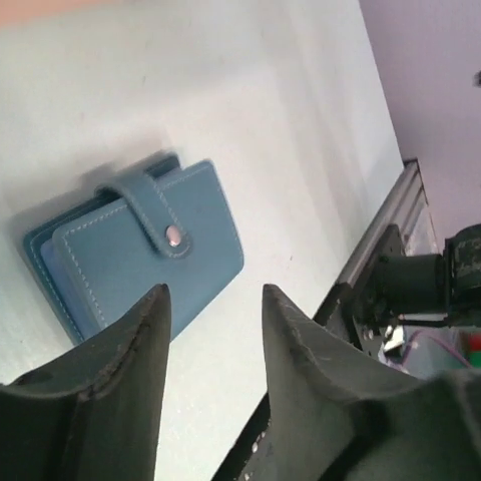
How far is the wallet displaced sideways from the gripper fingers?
left by 3.0 cm
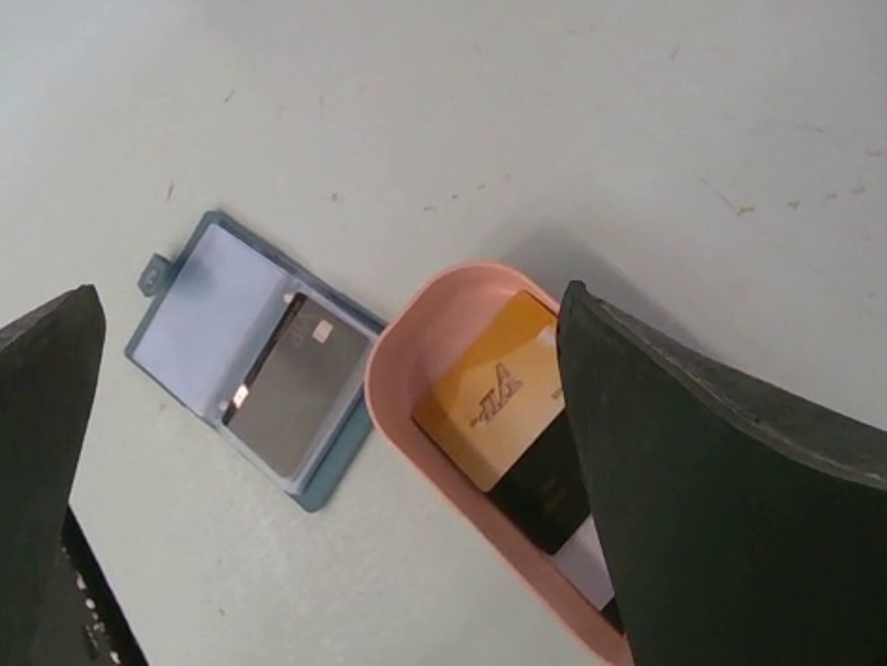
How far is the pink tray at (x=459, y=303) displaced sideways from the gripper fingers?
right by 6.4 cm
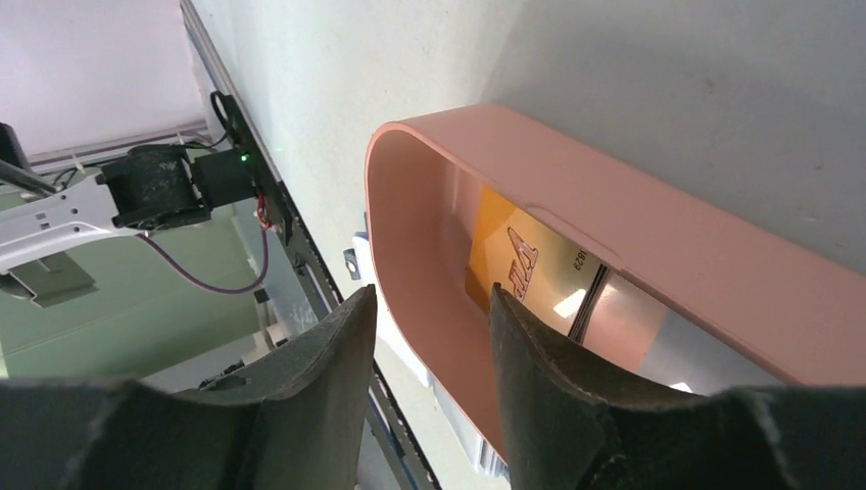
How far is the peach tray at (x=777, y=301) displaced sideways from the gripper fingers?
right by 6.3 cm
